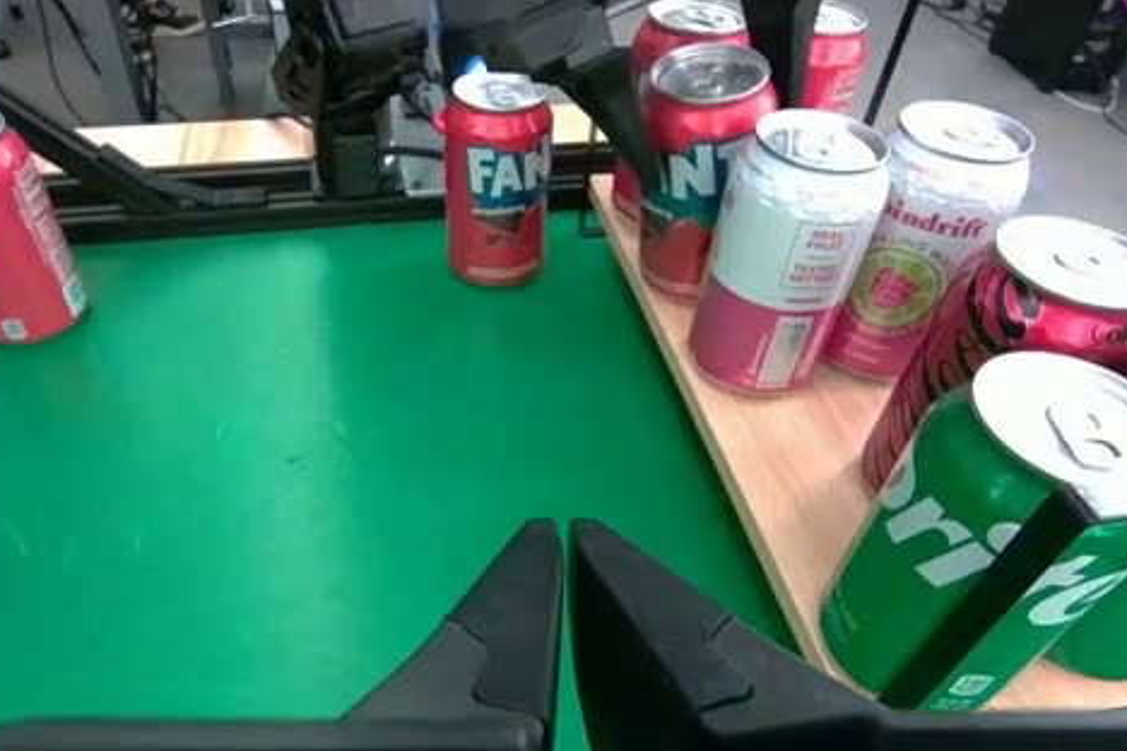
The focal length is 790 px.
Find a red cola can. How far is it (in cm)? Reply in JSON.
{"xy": [497, 109], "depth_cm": 43.9}
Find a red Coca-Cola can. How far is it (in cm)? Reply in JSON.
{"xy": [1060, 290], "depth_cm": 24.9}
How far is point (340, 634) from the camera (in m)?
0.339
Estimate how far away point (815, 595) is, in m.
0.308
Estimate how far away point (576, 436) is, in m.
0.426
